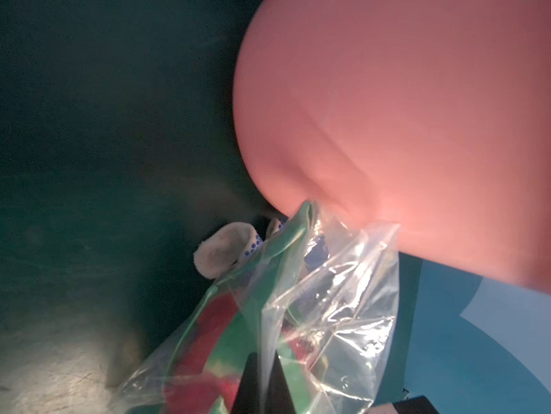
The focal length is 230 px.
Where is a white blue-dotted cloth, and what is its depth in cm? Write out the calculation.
Pixel: (220, 247)
Edge pixels: (197, 270), (254, 229)
Apparent size = sqrt((254 - 197)**2 + (270 - 229)**2) = 70 px
Actual size ~ 5.0 cm
Distance = focal length * actual size / apparent size = 230 * 5.0 / 70 = 16.4 cm
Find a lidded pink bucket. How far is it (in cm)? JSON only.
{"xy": [399, 125], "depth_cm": 8.7}
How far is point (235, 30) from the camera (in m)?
0.16
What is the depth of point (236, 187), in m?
0.18
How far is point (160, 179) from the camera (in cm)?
14.5
